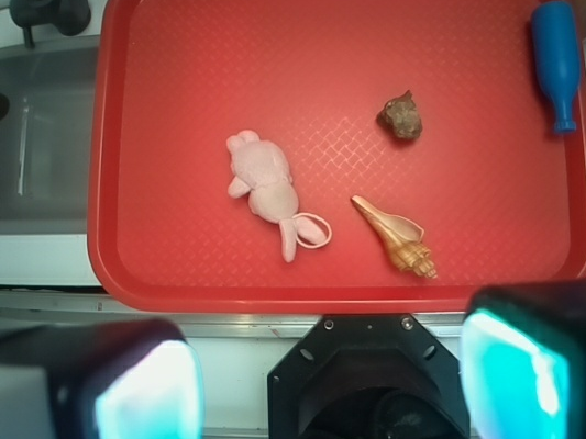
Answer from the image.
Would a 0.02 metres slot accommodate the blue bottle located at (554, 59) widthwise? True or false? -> False
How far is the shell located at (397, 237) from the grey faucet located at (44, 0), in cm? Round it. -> 34 centimetres
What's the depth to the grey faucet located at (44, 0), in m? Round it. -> 0.26 metres
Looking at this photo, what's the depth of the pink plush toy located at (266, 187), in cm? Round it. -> 26 centimetres
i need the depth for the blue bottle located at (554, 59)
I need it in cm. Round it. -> 28 centimetres
